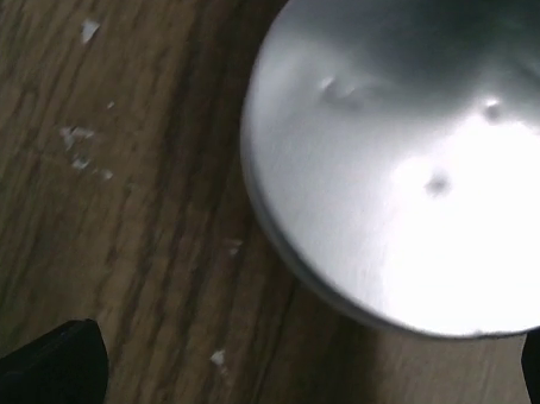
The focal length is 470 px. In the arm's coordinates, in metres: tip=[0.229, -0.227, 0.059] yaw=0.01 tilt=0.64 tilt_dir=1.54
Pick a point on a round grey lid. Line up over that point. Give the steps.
Round grey lid: at (453, 131)
Going straight down, the gripper lands at: (310, 322)
Offset right in the image ≈ 0.026 m
Offset up in the image ≈ 0.041 m
Image right, in the arm's axes = (cos(yaw), sin(yaw)) = (cos(0.01), sin(0.01)) = (1.000, 0.010)
Image up, in the arm's axes = (-sin(yaw), cos(yaw)) = (-0.010, 1.000)
Move = offset right · image right + offset up · image up = 0.026 · (1.000, 0.010) + 0.041 · (-0.010, 1.000) = (0.026, 0.041) m
New position = tip + move = (0.229, -0.227) + (0.026, 0.041) = (0.255, -0.186) m
Length of the move = √(0.026² + 0.041²) = 0.049 m
Already lined up (within 0.02 m)? 0.049 ≥ 0.02, so no
